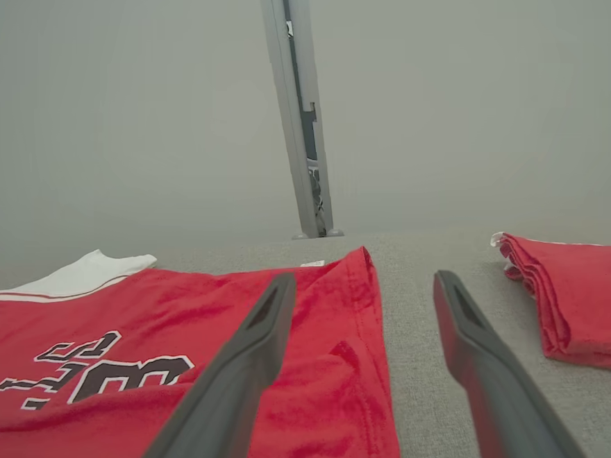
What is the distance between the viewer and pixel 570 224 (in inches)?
25.92

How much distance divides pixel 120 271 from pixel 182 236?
0.35 meters

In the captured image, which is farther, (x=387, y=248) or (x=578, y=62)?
(x=578, y=62)

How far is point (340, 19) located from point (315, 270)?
480 mm

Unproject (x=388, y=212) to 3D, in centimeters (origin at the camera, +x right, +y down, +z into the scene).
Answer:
(17.7, -3.6, 71.7)

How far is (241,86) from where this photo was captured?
25.43 inches

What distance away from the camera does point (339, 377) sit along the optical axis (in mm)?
206

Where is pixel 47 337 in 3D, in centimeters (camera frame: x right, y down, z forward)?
(-21.5, 9.2, 31.3)

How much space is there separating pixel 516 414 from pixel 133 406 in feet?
0.74

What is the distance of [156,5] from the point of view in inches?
24.16

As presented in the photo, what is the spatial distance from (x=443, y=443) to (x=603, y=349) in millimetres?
123

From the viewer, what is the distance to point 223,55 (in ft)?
2.07

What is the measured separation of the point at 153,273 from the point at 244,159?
1.292 feet

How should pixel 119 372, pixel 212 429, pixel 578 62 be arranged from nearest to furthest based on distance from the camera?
pixel 212 429 → pixel 119 372 → pixel 578 62

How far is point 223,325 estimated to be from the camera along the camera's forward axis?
0.933 feet

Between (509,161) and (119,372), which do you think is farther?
(509,161)

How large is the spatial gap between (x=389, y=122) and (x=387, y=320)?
0.48m

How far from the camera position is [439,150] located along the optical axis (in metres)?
0.65

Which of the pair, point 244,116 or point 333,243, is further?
point 244,116

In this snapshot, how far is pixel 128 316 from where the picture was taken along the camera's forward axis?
302mm

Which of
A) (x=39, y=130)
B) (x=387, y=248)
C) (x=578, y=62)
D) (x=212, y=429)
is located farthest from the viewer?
(x=39, y=130)

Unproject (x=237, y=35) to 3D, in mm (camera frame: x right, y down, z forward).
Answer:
(-111, -325, 616)

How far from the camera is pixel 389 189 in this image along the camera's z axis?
2.284 ft
